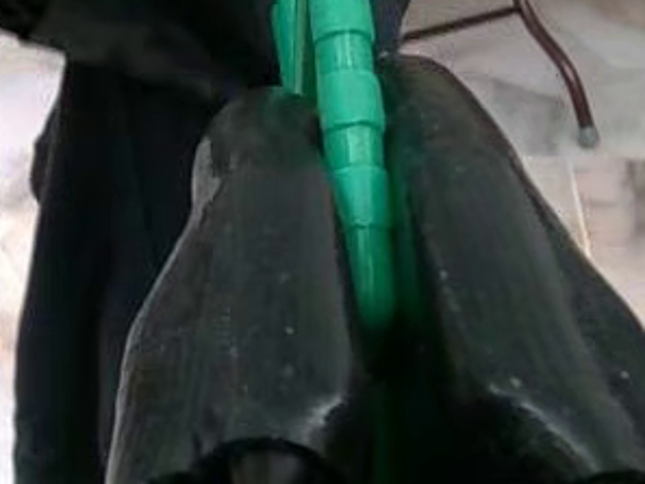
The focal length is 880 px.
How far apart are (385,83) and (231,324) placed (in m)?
0.03

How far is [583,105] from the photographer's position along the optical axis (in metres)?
1.27

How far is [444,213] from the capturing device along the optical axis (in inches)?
2.58

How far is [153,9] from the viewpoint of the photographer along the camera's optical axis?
8.36 inches

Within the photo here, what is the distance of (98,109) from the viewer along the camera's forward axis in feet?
0.78

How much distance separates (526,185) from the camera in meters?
0.07

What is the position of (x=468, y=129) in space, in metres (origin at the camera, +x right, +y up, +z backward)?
(0.012, 0.010, -0.074)

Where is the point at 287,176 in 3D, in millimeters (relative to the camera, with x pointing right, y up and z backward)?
(-3, 5, -69)

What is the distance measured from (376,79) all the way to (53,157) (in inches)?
7.53

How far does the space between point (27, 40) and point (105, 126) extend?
0.04m

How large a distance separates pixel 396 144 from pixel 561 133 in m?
1.29

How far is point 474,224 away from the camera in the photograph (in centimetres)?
6.4

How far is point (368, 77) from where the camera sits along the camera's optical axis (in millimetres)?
79

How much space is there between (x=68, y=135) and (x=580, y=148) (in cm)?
114.9

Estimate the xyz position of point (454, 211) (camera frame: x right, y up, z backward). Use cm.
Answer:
(1.0, 0.2, -6.5)

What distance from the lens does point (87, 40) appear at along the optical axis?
21.0 centimetres

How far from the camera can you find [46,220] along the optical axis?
262 millimetres
